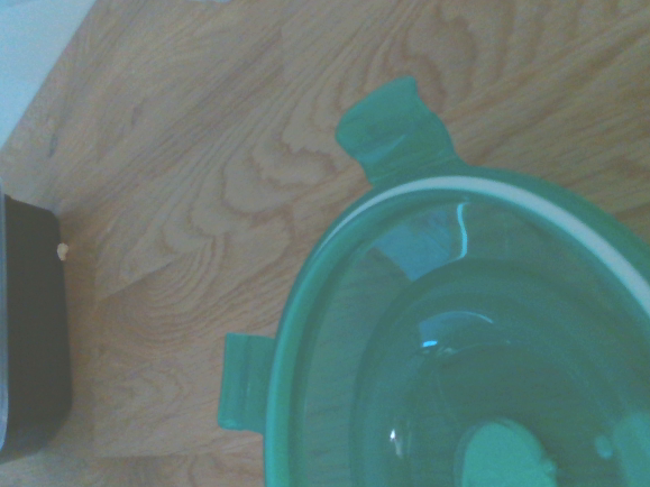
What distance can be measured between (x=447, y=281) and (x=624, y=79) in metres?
0.075

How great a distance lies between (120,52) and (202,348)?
0.250 meters

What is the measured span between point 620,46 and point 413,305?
96mm

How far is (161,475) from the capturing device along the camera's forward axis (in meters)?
0.370

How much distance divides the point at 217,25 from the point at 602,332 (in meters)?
0.274

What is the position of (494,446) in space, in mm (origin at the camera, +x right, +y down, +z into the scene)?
(48, 57, 194)

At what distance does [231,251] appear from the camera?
0.333 meters

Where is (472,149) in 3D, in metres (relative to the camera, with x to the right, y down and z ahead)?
(0.047, -0.030, 0.216)

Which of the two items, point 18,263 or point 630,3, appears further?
point 18,263

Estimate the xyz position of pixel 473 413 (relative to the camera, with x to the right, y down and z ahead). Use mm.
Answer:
(44, 50, 201)

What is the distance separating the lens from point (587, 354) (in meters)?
0.173

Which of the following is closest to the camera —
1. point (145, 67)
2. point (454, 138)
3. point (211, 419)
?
point (454, 138)

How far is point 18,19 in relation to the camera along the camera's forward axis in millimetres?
576

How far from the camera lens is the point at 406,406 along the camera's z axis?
0.725ft

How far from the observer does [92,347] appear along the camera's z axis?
0.473 metres

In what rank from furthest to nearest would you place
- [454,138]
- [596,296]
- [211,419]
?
[211,419], [454,138], [596,296]

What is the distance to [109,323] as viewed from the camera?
0.452 metres

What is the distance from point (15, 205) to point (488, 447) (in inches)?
17.61

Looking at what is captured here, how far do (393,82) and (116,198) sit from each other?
0.916ft

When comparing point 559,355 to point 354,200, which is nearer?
point 559,355

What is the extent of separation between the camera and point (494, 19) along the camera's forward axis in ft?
0.697

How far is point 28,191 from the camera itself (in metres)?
0.654
